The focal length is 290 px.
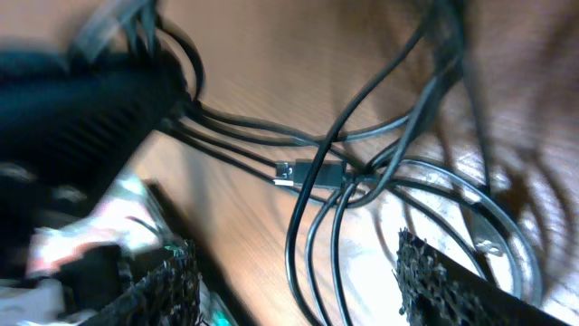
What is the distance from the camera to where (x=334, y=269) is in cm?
22.9

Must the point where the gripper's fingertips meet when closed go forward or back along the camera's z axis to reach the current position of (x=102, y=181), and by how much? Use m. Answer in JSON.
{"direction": "forward", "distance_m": 0.028}

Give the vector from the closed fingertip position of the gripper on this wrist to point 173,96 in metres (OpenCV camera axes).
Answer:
(-0.043, -0.060, 0.016)

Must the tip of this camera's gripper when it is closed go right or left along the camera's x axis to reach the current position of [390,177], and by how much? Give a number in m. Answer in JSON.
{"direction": "right", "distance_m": 0.066}

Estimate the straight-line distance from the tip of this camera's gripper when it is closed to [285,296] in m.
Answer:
0.22

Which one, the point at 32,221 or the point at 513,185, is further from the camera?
the point at 513,185

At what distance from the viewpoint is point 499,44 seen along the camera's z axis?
0.14 m

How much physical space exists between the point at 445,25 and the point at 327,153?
0.364 ft

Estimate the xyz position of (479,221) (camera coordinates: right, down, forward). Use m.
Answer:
(0.101, 0.031, 0.153)

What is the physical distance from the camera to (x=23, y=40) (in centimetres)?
64.1

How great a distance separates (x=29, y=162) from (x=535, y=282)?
0.22m

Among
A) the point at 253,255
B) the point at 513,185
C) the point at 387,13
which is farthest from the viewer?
the point at 253,255

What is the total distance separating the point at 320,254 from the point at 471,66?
0.17 meters

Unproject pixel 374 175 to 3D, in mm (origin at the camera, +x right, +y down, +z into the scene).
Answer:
(59, 9, 198)

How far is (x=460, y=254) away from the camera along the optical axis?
161 millimetres

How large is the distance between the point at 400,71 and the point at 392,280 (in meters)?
0.13

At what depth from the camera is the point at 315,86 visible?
9.03 inches

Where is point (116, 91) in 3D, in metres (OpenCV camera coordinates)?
(-0.058, -0.024, 0.099)

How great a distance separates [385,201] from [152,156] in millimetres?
504

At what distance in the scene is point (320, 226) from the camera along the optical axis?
242 millimetres

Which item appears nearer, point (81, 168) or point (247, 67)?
point (81, 168)

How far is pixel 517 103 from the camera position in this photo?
0.14 m

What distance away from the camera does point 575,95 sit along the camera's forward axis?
0.12 m

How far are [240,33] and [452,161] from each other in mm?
236

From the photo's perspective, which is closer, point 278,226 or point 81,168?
point 81,168

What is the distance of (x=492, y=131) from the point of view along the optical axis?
0.14 meters

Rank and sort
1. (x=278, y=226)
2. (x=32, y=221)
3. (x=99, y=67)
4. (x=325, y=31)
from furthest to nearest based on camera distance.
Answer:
1. (x=278, y=226)
2. (x=325, y=31)
3. (x=32, y=221)
4. (x=99, y=67)
